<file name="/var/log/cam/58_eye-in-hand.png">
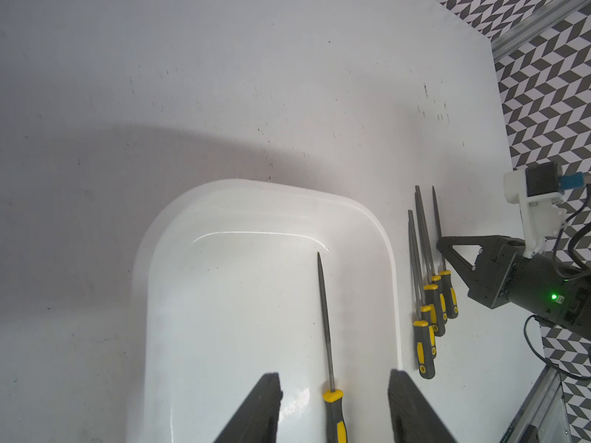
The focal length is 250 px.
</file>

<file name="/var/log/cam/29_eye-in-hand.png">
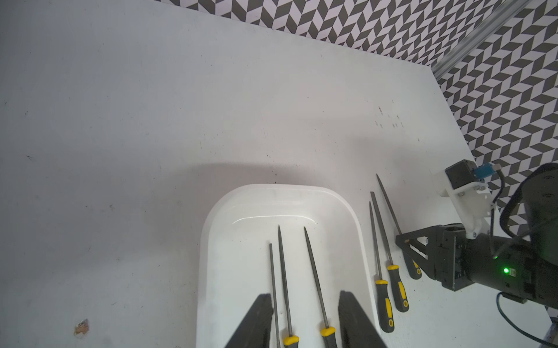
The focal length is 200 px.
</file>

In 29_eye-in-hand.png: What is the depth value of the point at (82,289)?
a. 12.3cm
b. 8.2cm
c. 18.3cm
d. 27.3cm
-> c
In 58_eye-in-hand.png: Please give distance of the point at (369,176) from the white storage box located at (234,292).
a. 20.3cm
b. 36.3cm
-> a
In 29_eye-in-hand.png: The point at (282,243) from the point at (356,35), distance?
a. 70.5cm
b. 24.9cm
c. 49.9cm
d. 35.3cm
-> c
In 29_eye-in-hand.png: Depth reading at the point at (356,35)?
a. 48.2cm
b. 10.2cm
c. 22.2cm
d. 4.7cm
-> a
